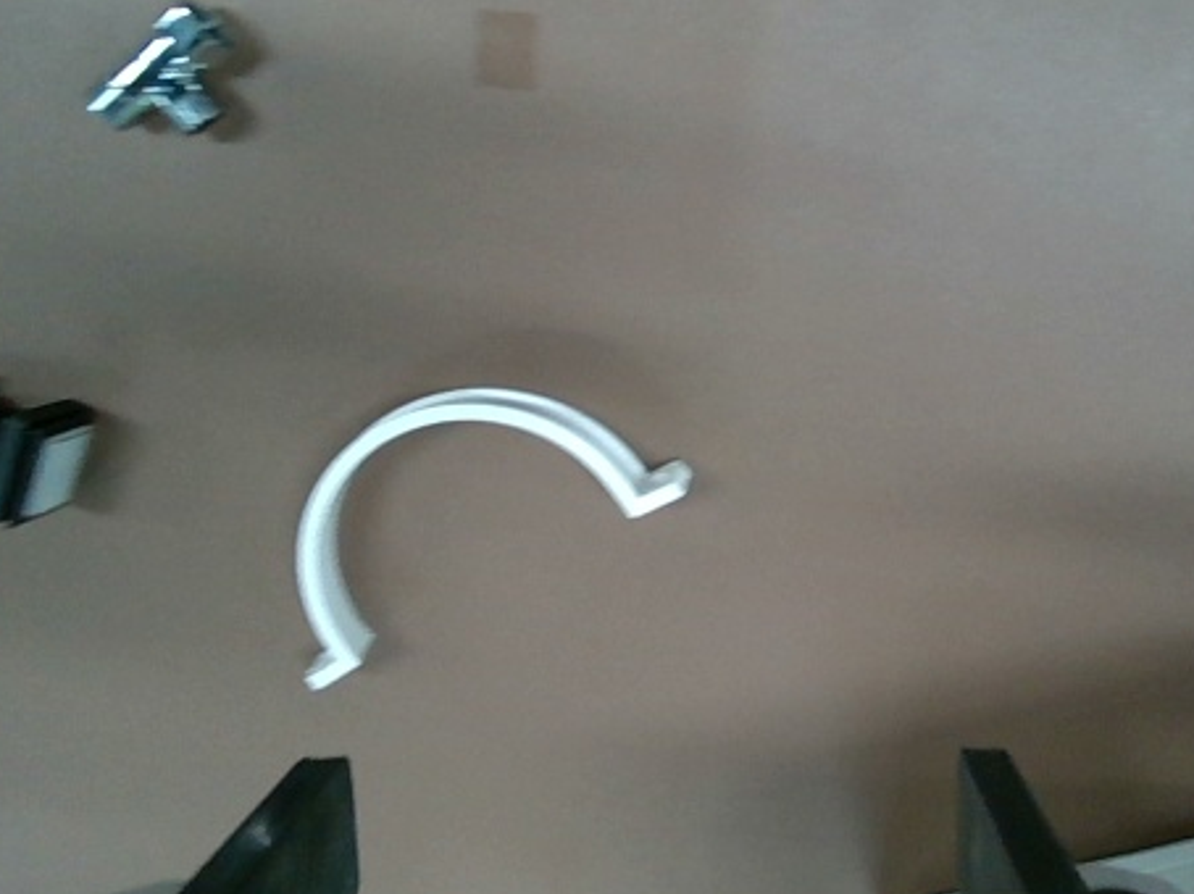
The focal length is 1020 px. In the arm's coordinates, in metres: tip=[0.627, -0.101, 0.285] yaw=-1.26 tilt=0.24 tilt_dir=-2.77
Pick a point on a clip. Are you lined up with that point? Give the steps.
Clip: pixel (474, 406)
Going straight down, the gripper lands at: (690, 316)
Offset right in the image: about -0.093 m
Offset up in the image: about -0.033 m
Image right, in the arm's axes = (cos(yaw), sin(yaw)) = (cos(-1.26), sin(-1.26)) = (0.306, -0.952)
Image up, in the arm's axes = (-sin(yaw), cos(yaw)) = (0.952, 0.306)
Move = offset right * image right + offset up * image up = -0.093 * (0.306, -0.952) + (-0.033) * (0.952, 0.306) = (-0.060, 0.078) m
Goal = tip + move = (0.627, -0.101) + (-0.060, 0.078) = (0.567, -0.023) m
Length of the move = sqrt((-0.060)^2 + 0.078^2) = 0.098 m
Lined up (within 0.02 m)? 0.098 >= 0.02, so no
